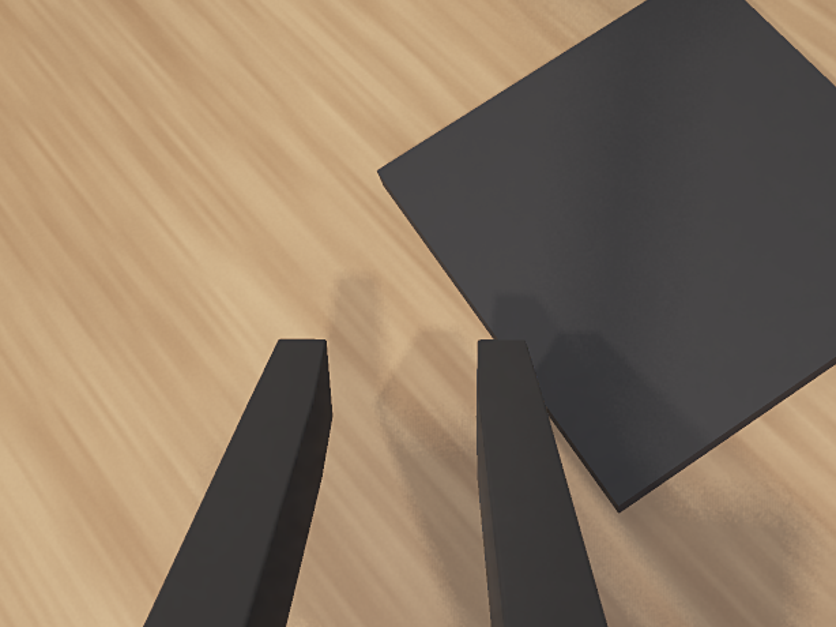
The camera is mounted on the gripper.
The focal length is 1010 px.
the tile located at (x=680, y=229) L/R of the jaws = right
the spot at pixel (x=684, y=323) L/R of the jaws = right
the spot at pixel (x=138, y=164) L/R of the jaws = left
